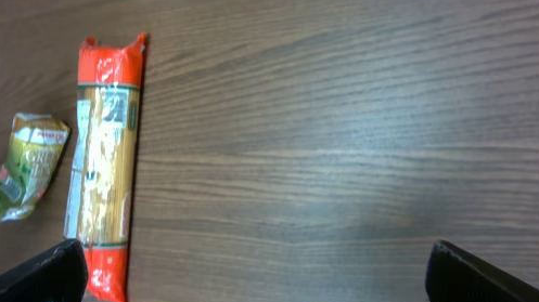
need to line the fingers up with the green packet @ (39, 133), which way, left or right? Left.
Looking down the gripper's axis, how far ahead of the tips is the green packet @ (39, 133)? Approx. 30.9 cm.
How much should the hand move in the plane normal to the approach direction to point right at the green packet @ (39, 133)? 26.3 cm to the left, then 10.8 cm down.
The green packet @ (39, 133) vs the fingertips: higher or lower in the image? Higher.
